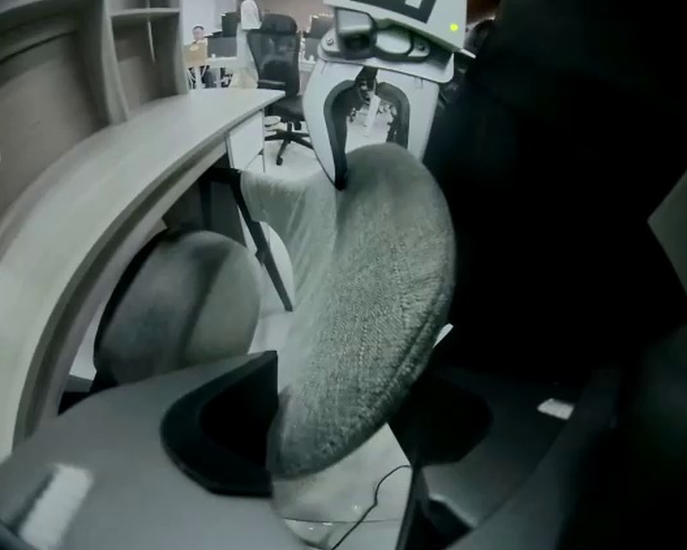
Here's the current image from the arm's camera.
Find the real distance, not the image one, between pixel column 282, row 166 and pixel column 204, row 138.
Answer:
140.8 cm or so.
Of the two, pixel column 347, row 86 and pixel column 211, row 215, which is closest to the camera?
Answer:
Pixel column 347, row 86, it seems.
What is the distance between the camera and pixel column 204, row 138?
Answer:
Around 23.7 cm.
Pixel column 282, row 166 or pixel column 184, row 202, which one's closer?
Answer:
Closer: pixel column 184, row 202
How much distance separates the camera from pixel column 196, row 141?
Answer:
Roughly 23.4 cm from the viewpoint.
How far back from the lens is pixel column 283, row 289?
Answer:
Maybe 74.9 cm.
